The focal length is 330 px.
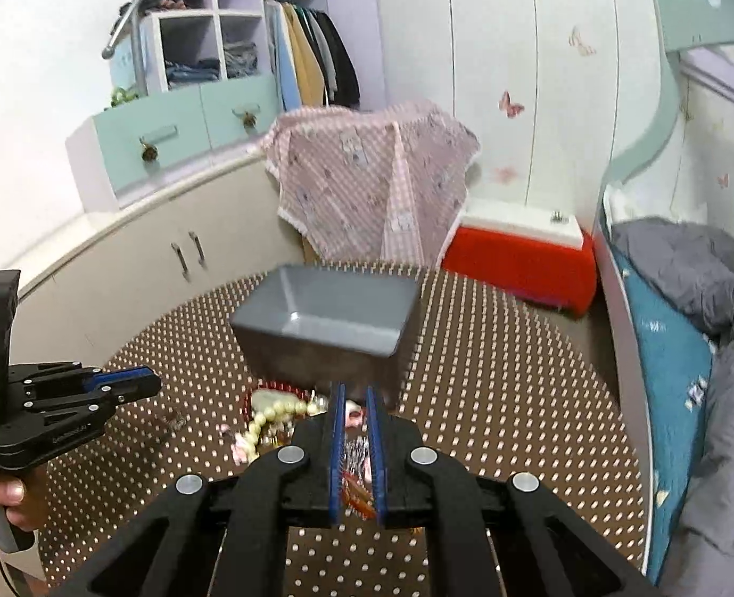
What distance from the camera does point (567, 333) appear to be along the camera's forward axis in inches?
49.34

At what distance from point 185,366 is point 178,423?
7.6 cm

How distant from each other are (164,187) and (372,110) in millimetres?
1068

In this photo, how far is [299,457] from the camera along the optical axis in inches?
2.80

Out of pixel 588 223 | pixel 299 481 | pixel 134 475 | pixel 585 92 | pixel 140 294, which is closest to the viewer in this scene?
pixel 299 481

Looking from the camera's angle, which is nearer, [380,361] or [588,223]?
[380,361]

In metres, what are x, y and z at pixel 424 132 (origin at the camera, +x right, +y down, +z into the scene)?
(0.199, -0.562, 1.009)

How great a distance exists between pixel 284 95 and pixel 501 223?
101.5 centimetres

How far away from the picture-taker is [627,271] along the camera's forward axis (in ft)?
2.899

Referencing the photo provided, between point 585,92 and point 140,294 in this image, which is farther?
point 585,92

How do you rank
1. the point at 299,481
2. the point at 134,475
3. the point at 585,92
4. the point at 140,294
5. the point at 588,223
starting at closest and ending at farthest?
the point at 299,481 < the point at 134,475 < the point at 140,294 < the point at 585,92 < the point at 588,223

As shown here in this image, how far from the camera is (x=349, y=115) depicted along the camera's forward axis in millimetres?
1129

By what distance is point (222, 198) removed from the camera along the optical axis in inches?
35.56

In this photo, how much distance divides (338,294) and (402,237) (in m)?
0.674

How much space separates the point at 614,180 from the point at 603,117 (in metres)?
0.298

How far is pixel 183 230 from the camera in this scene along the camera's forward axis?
2.628 ft

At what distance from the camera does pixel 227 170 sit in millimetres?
890

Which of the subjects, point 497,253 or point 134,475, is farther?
point 497,253

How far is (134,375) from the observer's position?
0.648 ft

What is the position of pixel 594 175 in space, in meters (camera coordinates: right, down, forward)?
(1.070, -0.584, 1.196)

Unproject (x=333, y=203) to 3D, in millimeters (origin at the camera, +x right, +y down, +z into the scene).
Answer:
(-111, -322, 1077)

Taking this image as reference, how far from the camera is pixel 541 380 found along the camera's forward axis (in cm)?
26.4

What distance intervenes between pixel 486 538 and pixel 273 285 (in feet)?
0.962
